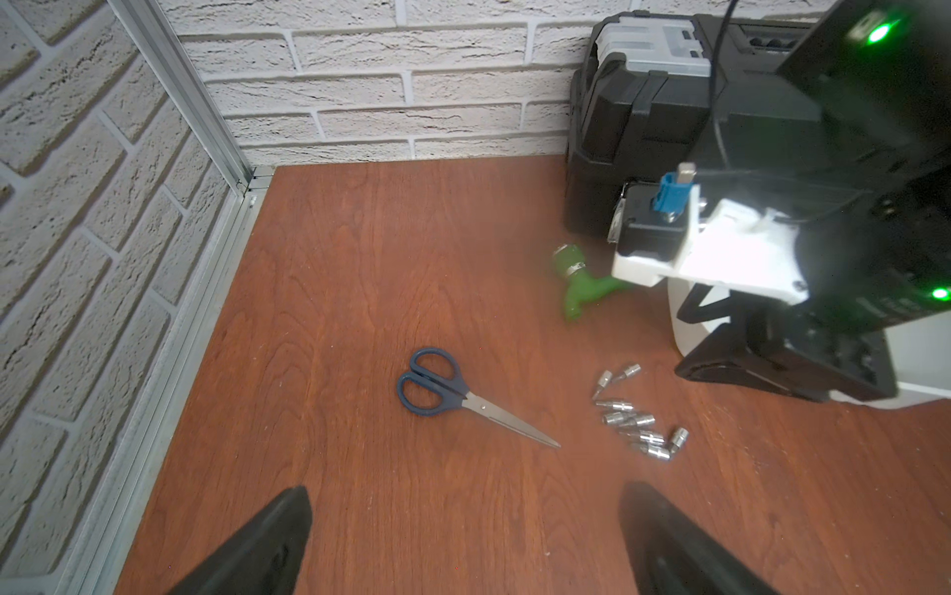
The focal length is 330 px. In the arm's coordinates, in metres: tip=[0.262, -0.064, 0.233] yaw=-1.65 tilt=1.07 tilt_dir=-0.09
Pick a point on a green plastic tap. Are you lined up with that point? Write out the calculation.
Green plastic tap: pixel (586, 288)
Spot straight below the gripper: (467, 531)
Error right in the image ≈ 0.136 m
Error up in the image ≈ 0.218 m
Image right, in the arm's axes = (cos(yaw), sin(yaw)) = (cos(-1.65), sin(-1.65)) = (-0.079, -0.997)
Image up, in the arm's axes = (-sin(yaw), cos(yaw)) = (0.997, -0.079)
Move = error right * image right + error up * image up = 0.136 * (-0.079, -0.997) + 0.218 * (0.997, -0.079) = (0.207, -0.153) m
Goal = tip + move = (0.262, -0.064) + (0.207, -0.153) = (0.469, -0.217) m
Length of the move = sqrt(0.207^2 + (-0.153)^2) = 0.257 m
Lined up (within 0.02 m)? 0.257 >= 0.02, so no
